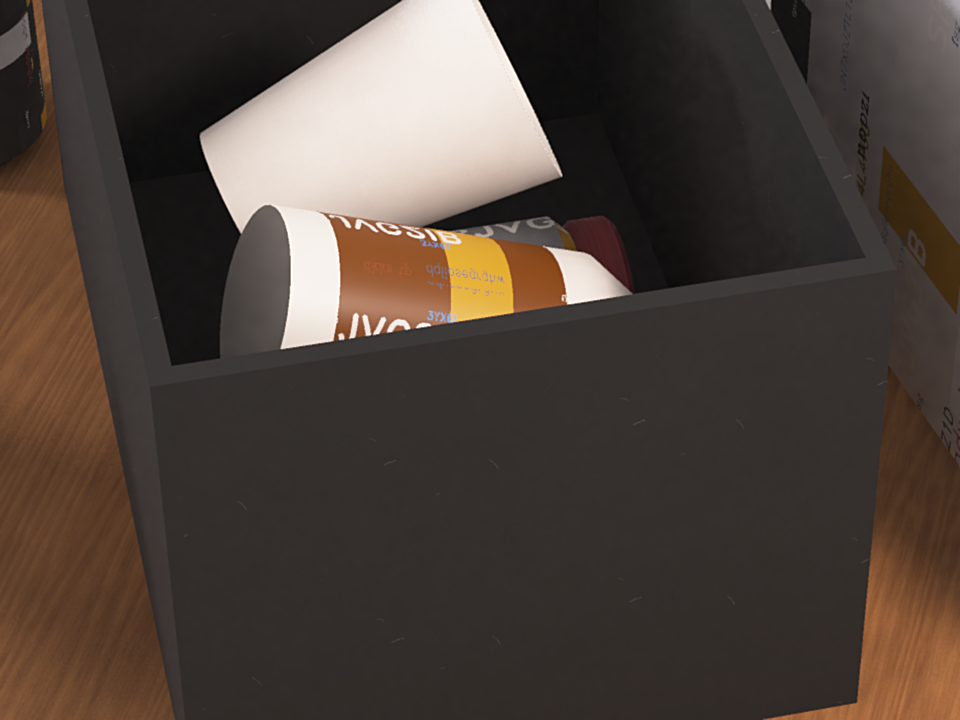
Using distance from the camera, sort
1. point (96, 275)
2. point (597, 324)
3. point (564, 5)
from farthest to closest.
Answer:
1. point (564, 5)
2. point (96, 275)
3. point (597, 324)

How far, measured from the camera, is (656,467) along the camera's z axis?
0.920 metres

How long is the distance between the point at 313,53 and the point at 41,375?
0.151 meters

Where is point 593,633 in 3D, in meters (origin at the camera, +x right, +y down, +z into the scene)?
(0.032, 0.078, 0.959)

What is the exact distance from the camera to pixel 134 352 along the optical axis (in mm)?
907

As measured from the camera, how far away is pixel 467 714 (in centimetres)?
97.0

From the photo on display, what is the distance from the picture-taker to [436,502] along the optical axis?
910mm

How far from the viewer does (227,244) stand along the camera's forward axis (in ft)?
3.815

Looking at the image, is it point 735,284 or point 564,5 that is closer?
point 735,284

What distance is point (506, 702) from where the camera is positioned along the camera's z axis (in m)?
0.970

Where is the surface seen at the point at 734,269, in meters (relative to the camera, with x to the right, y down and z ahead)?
(0.079, -0.028, 1.044)

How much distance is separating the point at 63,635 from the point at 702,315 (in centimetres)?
25.4

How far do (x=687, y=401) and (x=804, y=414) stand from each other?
0.117ft

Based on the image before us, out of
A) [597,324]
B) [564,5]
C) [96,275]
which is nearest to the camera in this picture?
[597,324]

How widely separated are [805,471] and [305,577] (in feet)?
0.466

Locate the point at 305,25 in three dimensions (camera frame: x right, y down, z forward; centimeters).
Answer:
(-6.0, -11.6, 116.1)

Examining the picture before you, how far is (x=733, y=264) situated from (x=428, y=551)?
6.87 inches

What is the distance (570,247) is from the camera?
1.070 m

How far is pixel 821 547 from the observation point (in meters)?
0.956

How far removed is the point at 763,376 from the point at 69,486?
0.273 m

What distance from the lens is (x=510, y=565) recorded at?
36.72 inches

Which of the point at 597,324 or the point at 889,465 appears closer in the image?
the point at 597,324
